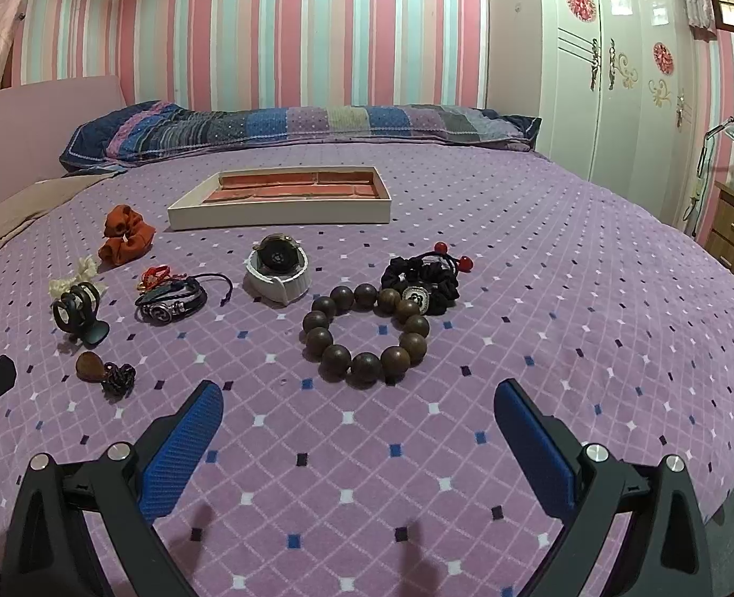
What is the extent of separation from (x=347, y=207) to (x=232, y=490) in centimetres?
37.4

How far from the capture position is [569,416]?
0.186 m

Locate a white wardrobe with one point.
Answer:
(617, 70)

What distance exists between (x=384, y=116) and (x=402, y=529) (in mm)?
1360

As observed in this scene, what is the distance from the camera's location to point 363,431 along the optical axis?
18.2cm

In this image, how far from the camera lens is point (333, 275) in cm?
32.0

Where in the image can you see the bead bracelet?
(367, 334)

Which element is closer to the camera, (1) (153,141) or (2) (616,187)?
(1) (153,141)

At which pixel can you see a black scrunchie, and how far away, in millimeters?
(422, 277), 301 millimeters

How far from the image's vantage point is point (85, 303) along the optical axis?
204 millimetres

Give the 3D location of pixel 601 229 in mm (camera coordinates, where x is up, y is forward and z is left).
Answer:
(126, 498, -444)

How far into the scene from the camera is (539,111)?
3.964ft

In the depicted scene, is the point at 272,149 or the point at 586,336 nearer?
the point at 586,336

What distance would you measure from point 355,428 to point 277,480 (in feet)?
0.182

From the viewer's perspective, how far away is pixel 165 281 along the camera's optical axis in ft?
0.945

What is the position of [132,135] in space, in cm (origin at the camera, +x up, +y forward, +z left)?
(73.5, 106.7, 105.1)

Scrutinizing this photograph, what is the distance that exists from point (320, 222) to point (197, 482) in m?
0.367

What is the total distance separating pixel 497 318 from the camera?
267 mm

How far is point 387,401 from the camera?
0.652 ft

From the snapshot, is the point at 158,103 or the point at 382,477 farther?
the point at 158,103
